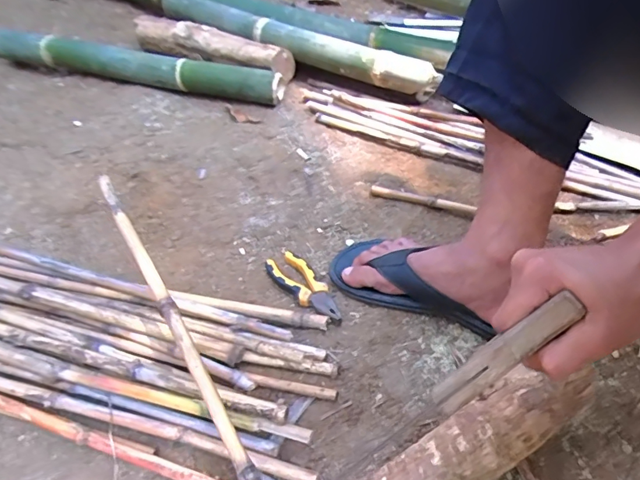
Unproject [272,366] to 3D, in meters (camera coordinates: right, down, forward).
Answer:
(-0.053, 0.142, 0.523)

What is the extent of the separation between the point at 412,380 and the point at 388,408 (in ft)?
0.136

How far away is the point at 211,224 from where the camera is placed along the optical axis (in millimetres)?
731

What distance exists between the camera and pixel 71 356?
20.78 inches

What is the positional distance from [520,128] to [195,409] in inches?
17.00

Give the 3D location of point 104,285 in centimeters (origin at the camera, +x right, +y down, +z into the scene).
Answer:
(-27.3, 5.7, 60.9)

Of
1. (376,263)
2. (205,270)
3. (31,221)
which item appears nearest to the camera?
(376,263)

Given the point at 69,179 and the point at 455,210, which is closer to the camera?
the point at 455,210

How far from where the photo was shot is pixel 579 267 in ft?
0.932

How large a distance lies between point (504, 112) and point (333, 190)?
36.6 cm

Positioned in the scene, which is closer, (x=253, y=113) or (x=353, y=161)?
(x=353, y=161)

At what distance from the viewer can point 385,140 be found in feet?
2.740

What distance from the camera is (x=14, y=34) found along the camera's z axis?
1062 millimetres

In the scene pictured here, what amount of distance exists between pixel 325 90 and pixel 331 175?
9.41 inches

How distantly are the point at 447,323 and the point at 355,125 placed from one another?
45.3 centimetres

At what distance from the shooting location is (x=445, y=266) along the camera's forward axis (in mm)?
506

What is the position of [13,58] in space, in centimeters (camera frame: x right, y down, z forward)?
(-68.4, -40.8, 109.2)

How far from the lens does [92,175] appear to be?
0.791 meters

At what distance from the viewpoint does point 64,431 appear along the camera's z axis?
48.5cm

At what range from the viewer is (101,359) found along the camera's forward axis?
20.40 inches

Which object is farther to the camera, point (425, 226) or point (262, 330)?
point (425, 226)

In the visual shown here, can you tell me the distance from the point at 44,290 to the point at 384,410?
42.9cm

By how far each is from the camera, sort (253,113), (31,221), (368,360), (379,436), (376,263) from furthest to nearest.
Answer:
(253,113)
(31,221)
(376,263)
(368,360)
(379,436)
